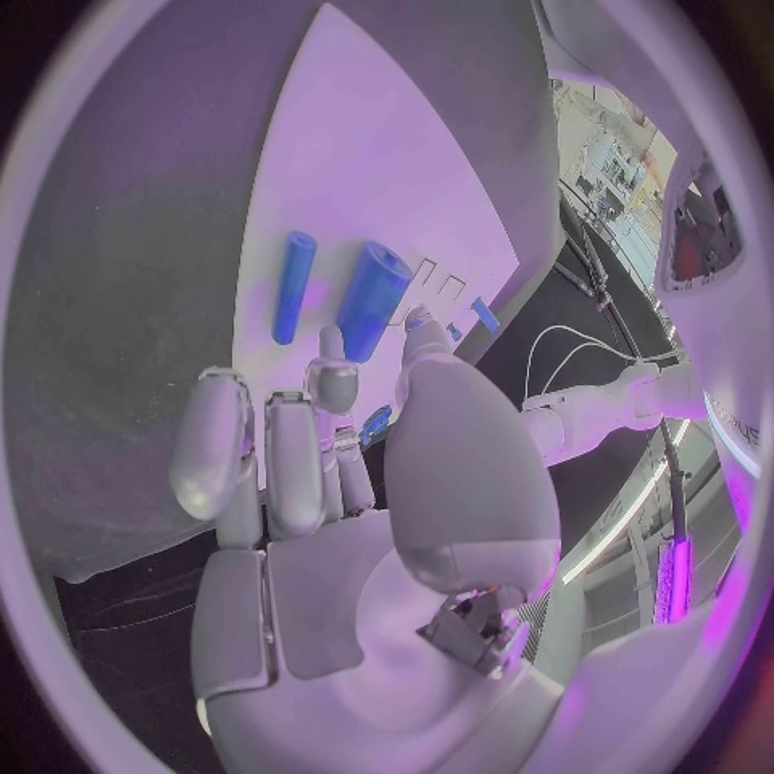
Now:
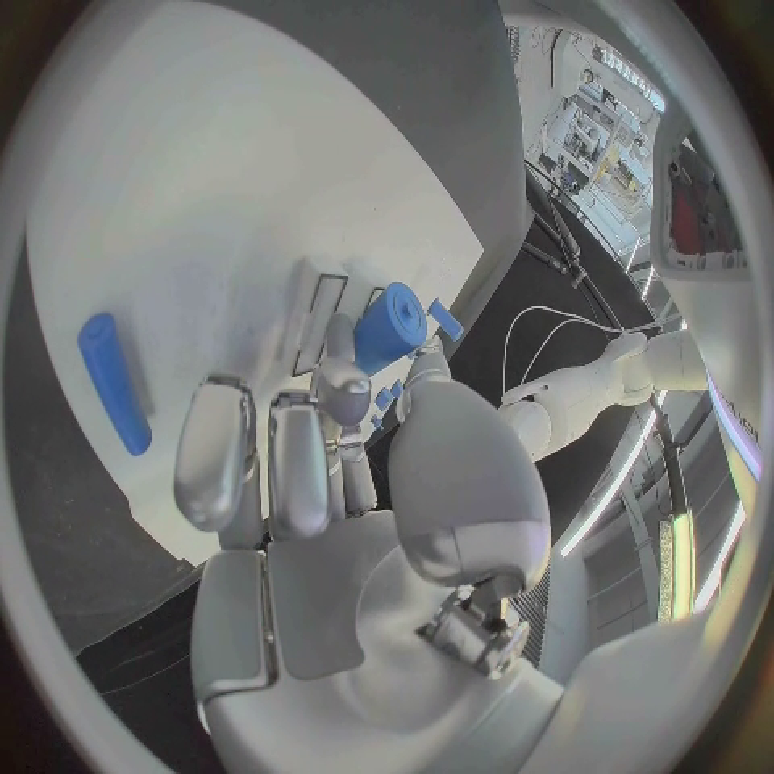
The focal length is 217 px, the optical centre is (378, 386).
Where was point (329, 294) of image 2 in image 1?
[419, 267]
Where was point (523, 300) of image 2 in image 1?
[549, 318]
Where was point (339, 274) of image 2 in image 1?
[427, 256]
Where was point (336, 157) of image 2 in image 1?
[440, 178]
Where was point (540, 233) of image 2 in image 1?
[571, 255]
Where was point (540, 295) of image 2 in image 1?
[566, 316]
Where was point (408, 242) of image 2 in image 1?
[468, 244]
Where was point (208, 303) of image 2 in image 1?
[353, 247]
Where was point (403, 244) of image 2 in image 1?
[465, 245]
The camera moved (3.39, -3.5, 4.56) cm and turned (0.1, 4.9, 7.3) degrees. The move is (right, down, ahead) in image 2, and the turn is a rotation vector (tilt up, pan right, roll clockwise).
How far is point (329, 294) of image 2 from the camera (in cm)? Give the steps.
In image 1: (419, 267)
Lens distortion: too large to triangulate
Depth: about 10.9 cm
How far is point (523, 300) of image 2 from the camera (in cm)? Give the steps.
In image 1: (549, 318)
Lens distortion: too large to triangulate
Depth: about 59.6 cm
